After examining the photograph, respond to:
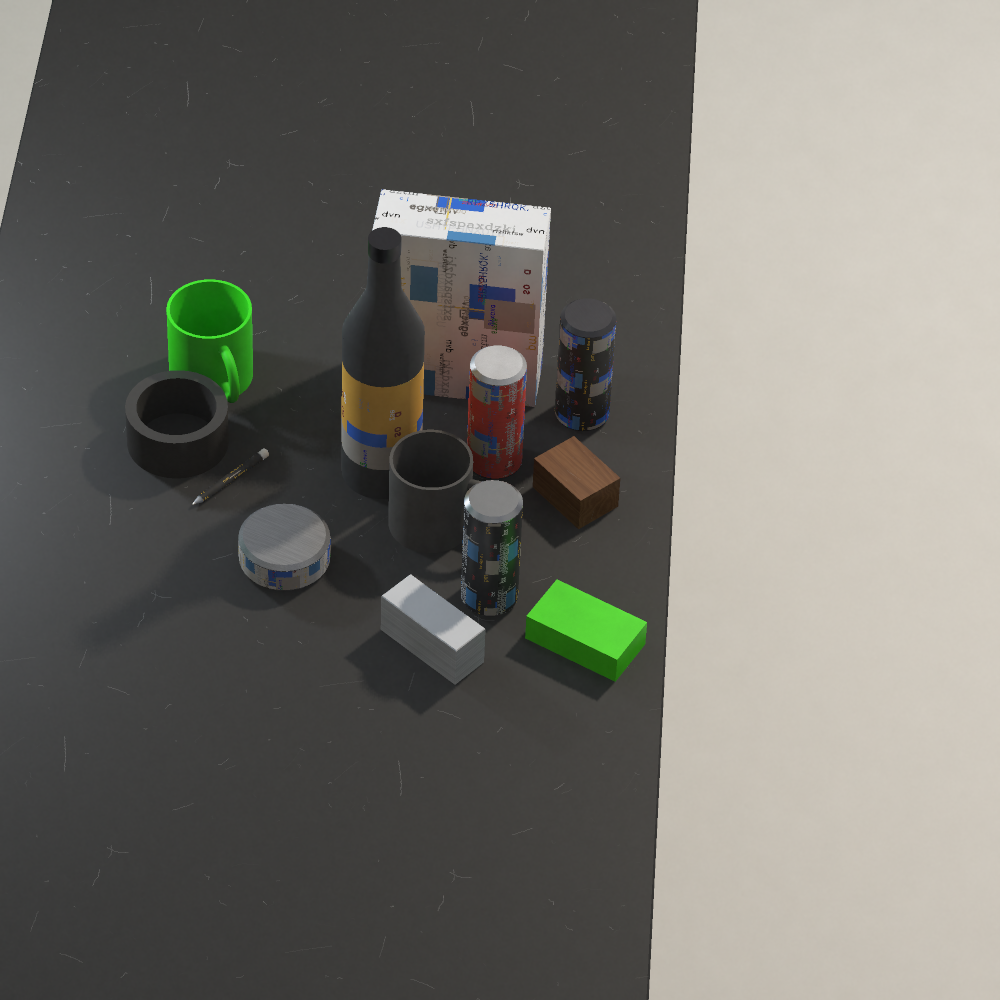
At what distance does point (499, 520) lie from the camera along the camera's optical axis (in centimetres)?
348.1

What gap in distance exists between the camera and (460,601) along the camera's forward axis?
3589 millimetres

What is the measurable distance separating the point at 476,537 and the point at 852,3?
2.12 m

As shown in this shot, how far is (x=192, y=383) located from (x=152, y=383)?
0.04 m

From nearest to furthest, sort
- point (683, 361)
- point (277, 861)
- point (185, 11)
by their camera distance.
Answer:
1. point (277, 861)
2. point (185, 11)
3. point (683, 361)

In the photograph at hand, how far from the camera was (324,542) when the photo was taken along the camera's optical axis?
11.770 ft

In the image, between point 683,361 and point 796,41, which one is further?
point 796,41

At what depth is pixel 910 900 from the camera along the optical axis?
434.5 centimetres

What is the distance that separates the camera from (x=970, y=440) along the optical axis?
484.2 cm

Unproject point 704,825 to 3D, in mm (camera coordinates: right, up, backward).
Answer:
(232, -370, -4409)

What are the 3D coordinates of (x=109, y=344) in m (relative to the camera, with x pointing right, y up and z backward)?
(-0.383, 0.152, -3.806)

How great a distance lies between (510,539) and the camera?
3.50m

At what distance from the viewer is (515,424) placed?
11.968 feet

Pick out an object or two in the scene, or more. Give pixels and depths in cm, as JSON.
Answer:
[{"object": "can", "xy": [496, 411], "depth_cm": 362.5}, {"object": "pen", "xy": [231, 476], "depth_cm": 367.8}]

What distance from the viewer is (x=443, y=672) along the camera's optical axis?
11.553ft

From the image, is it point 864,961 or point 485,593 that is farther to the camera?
point 864,961

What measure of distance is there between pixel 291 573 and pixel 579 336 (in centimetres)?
35.5

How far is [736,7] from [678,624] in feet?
3.79
